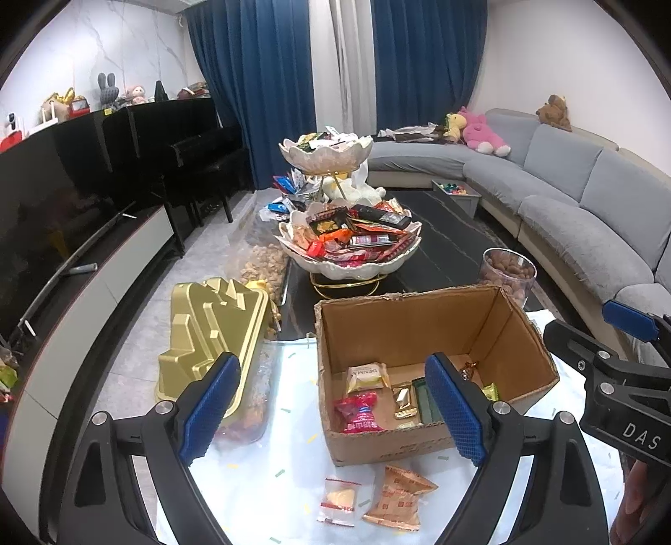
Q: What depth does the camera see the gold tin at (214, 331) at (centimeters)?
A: About 26.5 centimeters
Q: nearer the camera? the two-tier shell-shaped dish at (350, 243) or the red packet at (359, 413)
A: The red packet
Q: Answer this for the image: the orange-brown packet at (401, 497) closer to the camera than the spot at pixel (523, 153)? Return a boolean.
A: True
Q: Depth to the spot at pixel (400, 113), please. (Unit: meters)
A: About 2.058 meters
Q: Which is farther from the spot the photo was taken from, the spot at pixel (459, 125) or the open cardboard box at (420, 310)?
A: The spot at pixel (459, 125)
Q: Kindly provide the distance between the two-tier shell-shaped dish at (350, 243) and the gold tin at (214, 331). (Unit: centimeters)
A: About 27.7 centimeters
